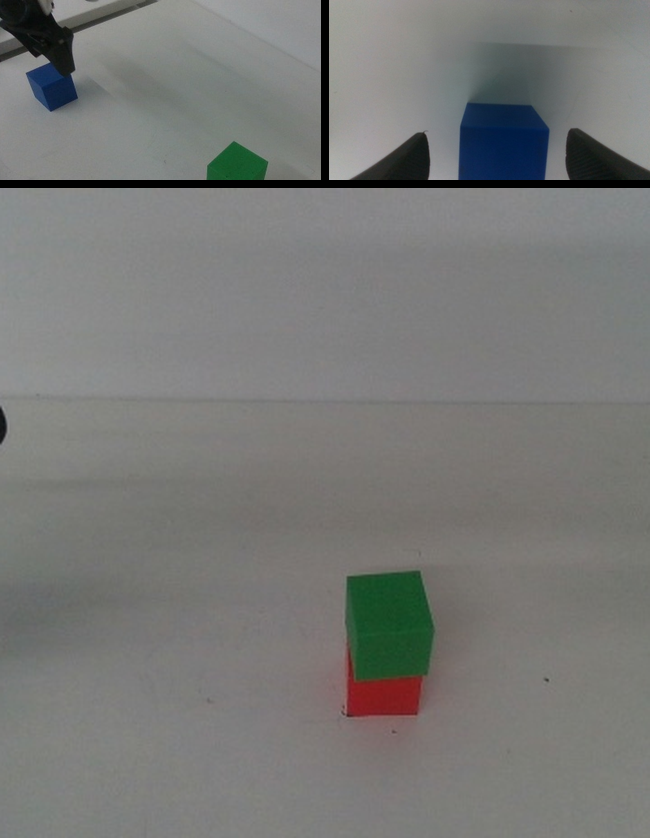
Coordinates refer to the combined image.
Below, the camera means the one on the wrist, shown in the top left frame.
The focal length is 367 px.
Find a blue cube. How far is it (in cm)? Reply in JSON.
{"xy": [51, 86], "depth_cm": 58.3}
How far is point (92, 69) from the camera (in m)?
0.677
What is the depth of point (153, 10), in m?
0.824
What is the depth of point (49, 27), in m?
0.510
